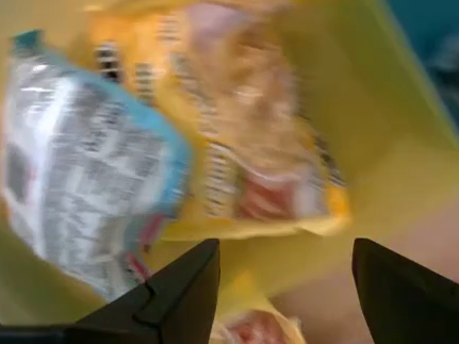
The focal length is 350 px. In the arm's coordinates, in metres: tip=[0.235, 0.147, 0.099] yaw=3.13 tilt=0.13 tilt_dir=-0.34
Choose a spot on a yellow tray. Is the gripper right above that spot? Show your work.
Yellow tray: at (398, 136)
Spot straight below the gripper: (295, 189)
Gap right in the image ≈ 0.059 m
Gap up in the image ≈ 0.021 m
Image right, in the arm's axes = (cos(yaw), sin(yaw)) = (cos(3.13), sin(3.13)) = (-1.000, 0.012)
Image up, in the arm's axes = (-sin(yaw), cos(yaw)) = (-0.012, -1.000)
Move = gap right × image right + gap up × image up = 0.059 × (-1.000, 0.012) + 0.021 × (-0.012, -1.000) = (-0.059, -0.020) m
Target = tip + move = (0.235, 0.147) + (-0.059, -0.020) = (0.176, 0.127) m
Length of the move = √((-0.059)² + (-0.020)²) = 0.062 m
Lined up (within 0.02 m)? 0.062 ≥ 0.02, so no
